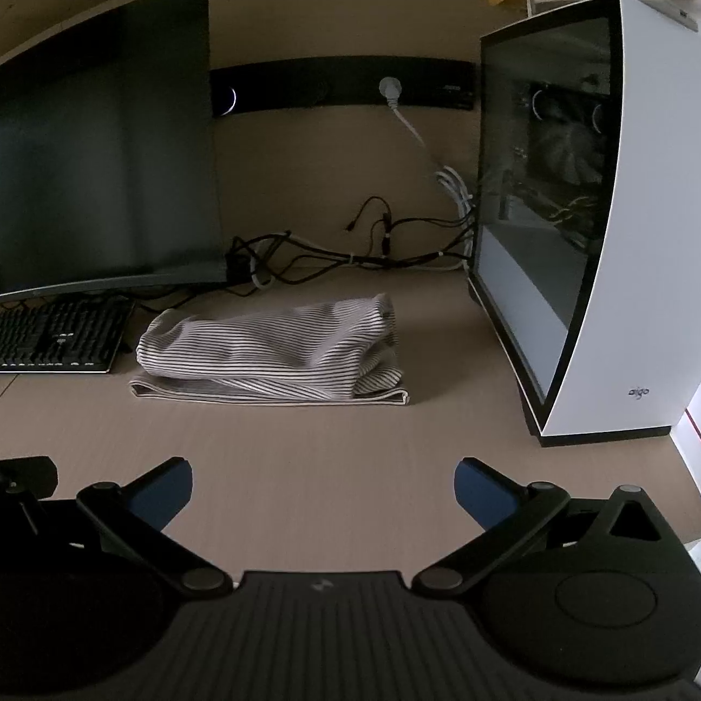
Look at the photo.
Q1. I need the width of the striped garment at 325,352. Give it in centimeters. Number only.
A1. 10.0

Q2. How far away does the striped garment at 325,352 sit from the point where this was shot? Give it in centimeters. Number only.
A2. 41.1

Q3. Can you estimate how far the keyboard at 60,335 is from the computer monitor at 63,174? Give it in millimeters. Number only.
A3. 238

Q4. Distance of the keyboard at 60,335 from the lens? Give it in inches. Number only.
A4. 20.9

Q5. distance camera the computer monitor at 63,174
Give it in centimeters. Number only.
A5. 43.8

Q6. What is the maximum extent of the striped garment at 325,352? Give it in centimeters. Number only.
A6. 29.0

